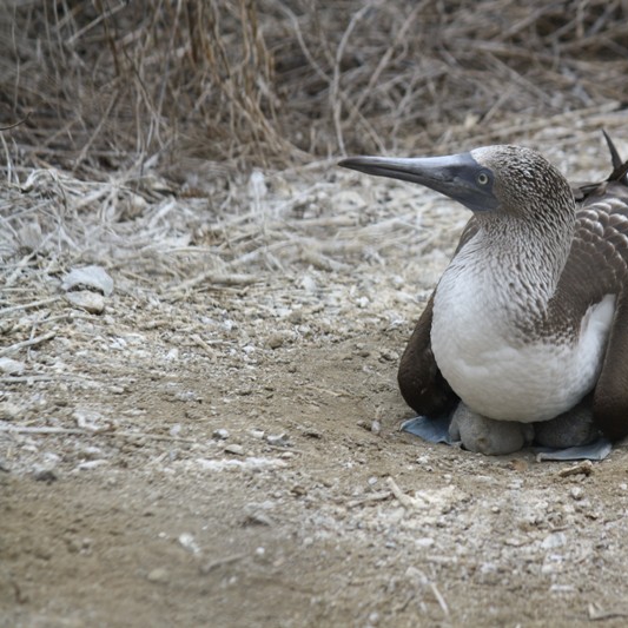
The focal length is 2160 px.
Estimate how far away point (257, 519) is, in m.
6.562
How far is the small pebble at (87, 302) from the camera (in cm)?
955.5
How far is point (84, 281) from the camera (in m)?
9.898
